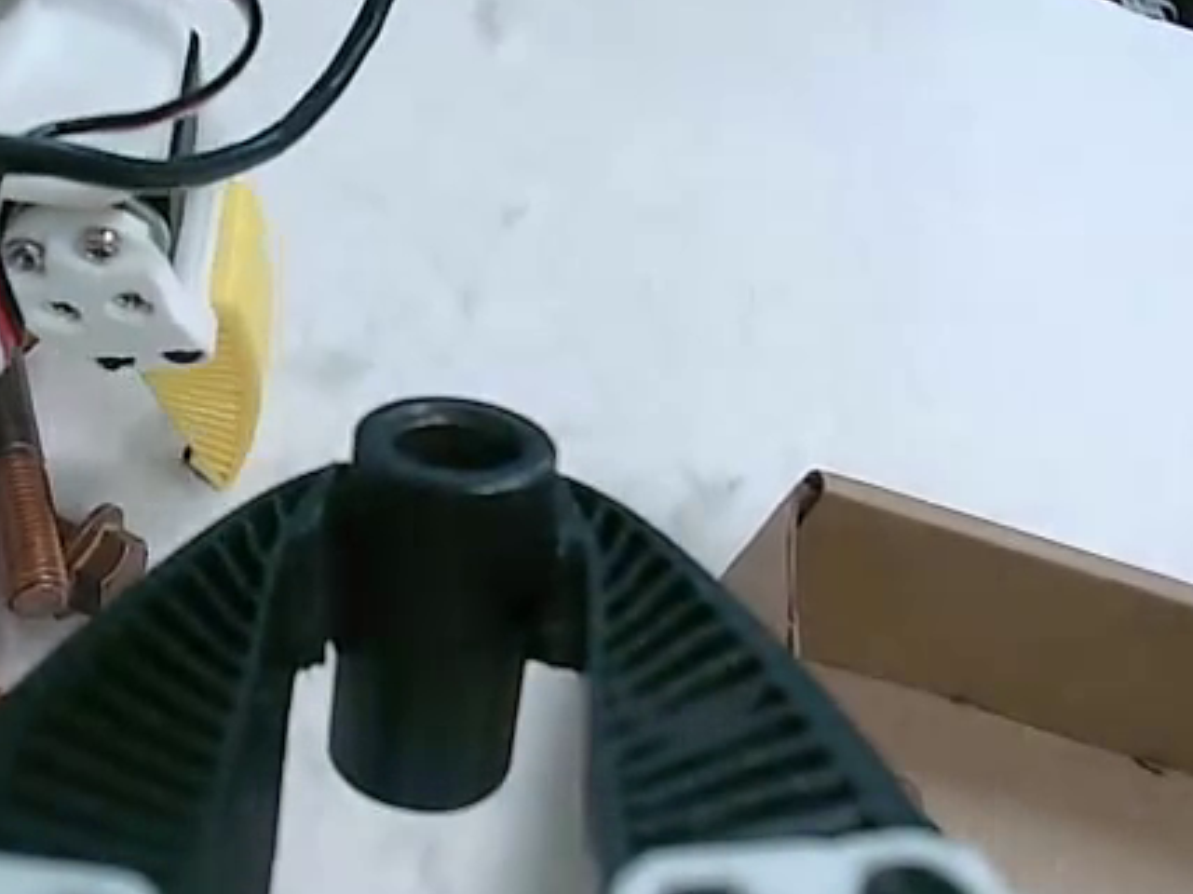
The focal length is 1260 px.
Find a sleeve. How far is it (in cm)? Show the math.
Location: (445, 607)
Endpoints: (453, 400), (458, 808)
Span in the image = √((458 - 453)² + (808 - 400)²) = 408 px
True span ≈ 4.2 cm
Depth = focal length × true span / span in the image = 1260 × 4.2 / 408 = 13.0 cm
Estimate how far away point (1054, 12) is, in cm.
48.2
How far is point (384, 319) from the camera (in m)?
0.291
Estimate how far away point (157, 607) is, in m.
0.106
